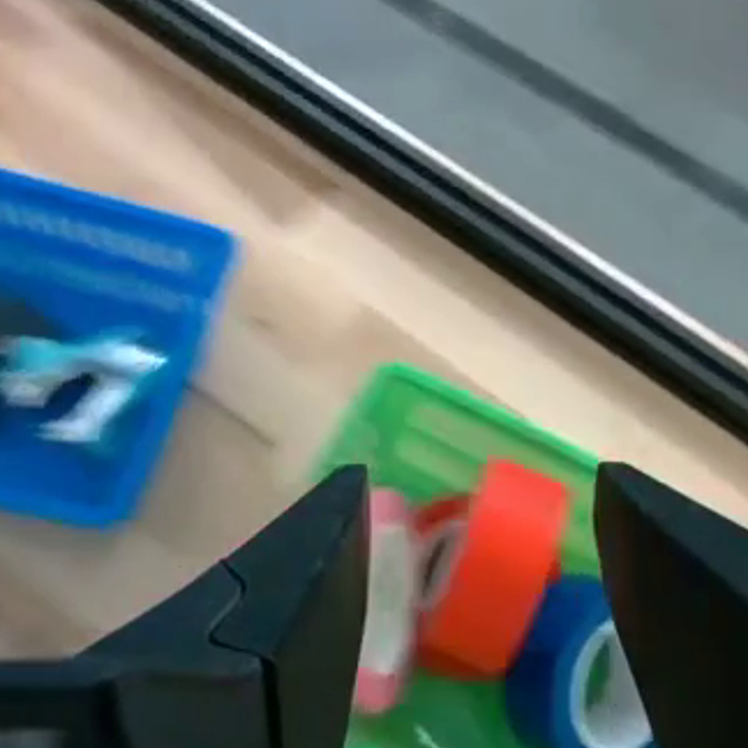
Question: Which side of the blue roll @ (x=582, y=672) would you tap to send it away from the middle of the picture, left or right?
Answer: Left

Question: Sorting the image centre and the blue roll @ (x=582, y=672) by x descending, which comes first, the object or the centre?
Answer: The object

